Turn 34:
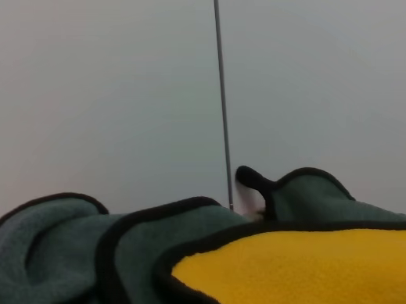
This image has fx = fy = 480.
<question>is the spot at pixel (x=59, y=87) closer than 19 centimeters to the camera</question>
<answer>No</answer>
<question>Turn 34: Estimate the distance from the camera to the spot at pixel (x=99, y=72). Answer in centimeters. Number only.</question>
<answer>32.8</answer>
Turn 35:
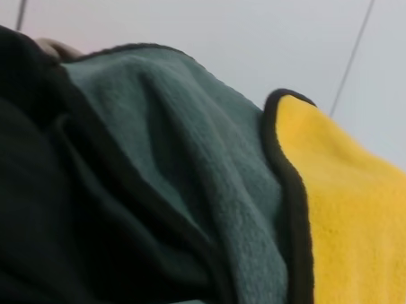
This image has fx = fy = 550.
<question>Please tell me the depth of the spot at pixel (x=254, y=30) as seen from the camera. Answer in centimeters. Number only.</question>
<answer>49.9</answer>
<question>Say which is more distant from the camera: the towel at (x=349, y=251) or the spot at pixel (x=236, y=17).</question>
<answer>spot at pixel (x=236, y=17)</answer>
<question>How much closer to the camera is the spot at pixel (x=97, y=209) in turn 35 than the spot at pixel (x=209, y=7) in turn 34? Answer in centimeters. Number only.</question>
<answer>17.0</answer>
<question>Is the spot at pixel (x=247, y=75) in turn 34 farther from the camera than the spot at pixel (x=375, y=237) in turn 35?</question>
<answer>Yes</answer>
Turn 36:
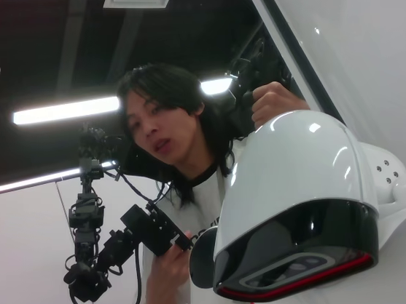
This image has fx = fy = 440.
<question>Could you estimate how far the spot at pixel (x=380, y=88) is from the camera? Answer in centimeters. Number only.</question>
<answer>46.6</answer>
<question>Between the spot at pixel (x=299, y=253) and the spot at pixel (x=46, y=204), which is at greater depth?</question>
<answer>spot at pixel (x=46, y=204)</answer>
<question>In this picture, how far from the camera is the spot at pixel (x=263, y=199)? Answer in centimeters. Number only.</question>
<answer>28.8</answer>
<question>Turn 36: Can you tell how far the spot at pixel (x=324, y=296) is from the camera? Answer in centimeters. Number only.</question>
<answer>30.9</answer>
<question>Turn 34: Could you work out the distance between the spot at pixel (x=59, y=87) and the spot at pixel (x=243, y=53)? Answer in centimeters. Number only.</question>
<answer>13.8</answer>
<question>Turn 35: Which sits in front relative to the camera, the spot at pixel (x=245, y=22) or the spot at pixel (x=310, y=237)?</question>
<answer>spot at pixel (x=310, y=237)</answer>
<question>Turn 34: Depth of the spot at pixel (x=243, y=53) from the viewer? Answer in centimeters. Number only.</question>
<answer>36.6</answer>
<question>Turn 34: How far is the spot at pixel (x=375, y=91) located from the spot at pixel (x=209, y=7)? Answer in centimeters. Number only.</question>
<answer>17.3</answer>
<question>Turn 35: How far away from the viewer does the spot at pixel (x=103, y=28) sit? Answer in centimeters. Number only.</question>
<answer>40.1</answer>
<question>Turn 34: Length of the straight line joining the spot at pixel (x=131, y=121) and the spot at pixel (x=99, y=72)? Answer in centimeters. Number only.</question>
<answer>4.0</answer>
